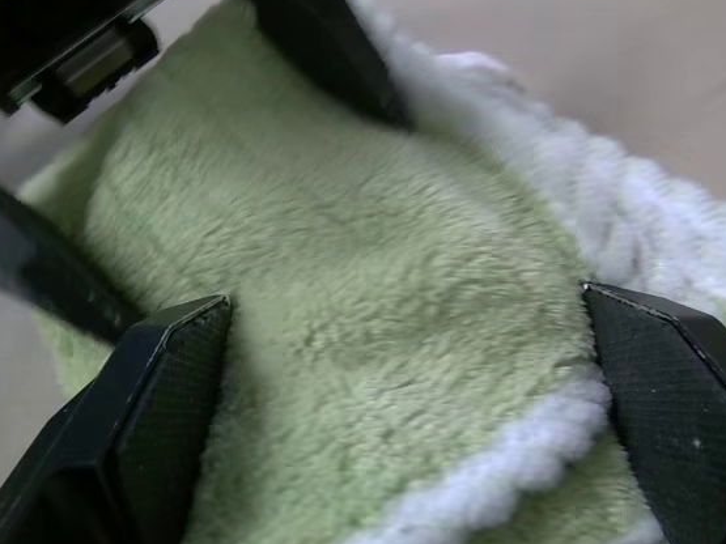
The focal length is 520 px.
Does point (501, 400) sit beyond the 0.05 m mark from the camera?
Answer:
yes
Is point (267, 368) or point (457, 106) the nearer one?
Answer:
point (267, 368)
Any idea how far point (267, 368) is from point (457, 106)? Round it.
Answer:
0.07 m
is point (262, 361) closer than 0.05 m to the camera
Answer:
no
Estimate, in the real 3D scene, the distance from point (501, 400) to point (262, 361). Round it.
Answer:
0.04 m
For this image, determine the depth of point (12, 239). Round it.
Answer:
0.09 m
